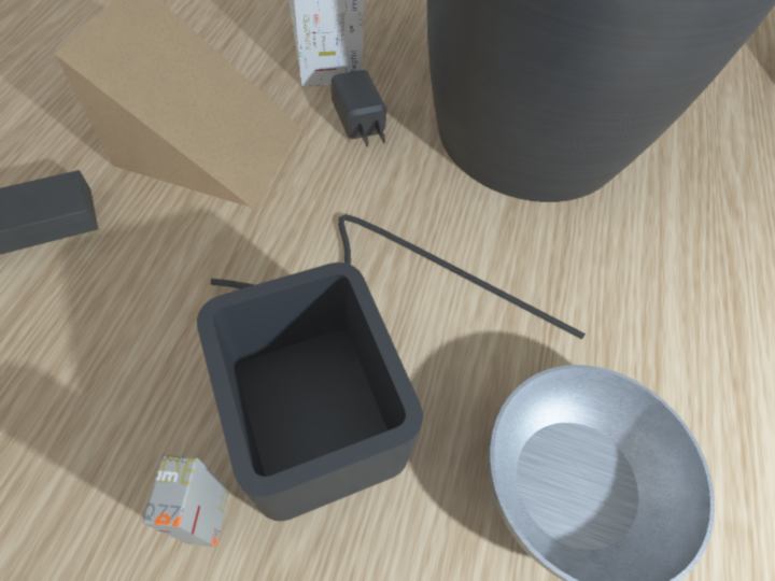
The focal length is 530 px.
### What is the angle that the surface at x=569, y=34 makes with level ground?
87°

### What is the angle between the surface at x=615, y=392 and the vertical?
22°

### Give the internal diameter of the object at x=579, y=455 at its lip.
10 cm

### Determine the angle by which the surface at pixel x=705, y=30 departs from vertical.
4°

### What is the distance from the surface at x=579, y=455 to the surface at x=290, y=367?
16 cm

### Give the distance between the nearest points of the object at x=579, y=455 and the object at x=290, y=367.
4 cm

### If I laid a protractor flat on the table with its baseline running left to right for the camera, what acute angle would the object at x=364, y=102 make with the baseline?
71°

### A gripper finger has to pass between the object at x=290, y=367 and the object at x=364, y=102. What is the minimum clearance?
14 cm

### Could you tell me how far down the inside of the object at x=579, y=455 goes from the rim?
3 cm

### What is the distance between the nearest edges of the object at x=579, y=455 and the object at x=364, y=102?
20 cm

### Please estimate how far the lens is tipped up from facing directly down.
32°

